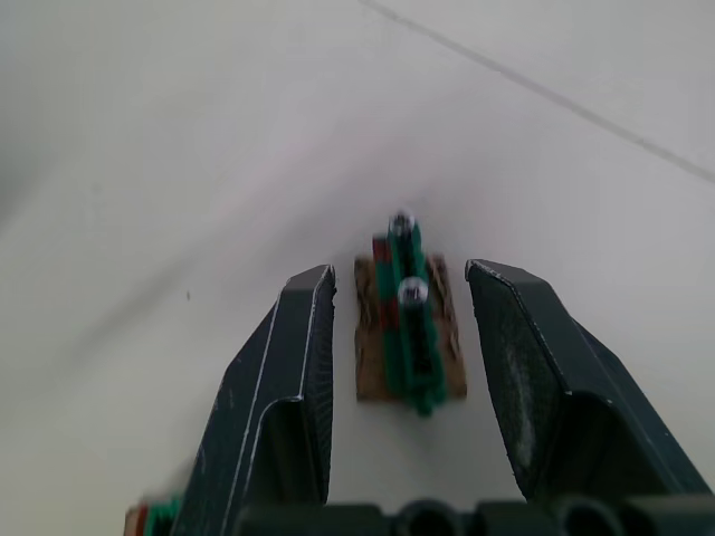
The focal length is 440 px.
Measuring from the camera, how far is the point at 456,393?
10.7cm

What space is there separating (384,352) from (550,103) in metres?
0.125

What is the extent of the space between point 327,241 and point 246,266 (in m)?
0.025

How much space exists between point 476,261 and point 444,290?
26 millimetres

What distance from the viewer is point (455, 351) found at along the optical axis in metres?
0.111

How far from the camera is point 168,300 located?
122 mm

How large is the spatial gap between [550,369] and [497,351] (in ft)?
0.063

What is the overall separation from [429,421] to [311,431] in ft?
0.171

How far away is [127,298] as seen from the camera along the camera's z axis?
4.83 inches

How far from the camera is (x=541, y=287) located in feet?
0.244

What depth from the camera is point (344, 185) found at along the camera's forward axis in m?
0.144

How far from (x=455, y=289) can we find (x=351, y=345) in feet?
0.110

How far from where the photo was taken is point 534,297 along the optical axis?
0.072m

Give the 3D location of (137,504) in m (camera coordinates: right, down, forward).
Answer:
(-0.050, 0.054, 0.098)

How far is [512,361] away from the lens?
0.073 metres

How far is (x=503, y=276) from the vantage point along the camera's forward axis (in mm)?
80

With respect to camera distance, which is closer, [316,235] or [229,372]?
[229,372]

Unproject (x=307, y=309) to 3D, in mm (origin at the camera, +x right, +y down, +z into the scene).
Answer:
(-8, 8, 73)

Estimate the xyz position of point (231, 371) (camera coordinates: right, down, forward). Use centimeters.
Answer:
(-1.8, 1.6, 6.4)

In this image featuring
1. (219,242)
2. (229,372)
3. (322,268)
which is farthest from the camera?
(219,242)

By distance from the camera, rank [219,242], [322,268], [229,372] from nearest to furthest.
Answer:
[229,372]
[322,268]
[219,242]

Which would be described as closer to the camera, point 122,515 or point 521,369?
point 521,369

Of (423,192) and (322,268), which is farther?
(423,192)
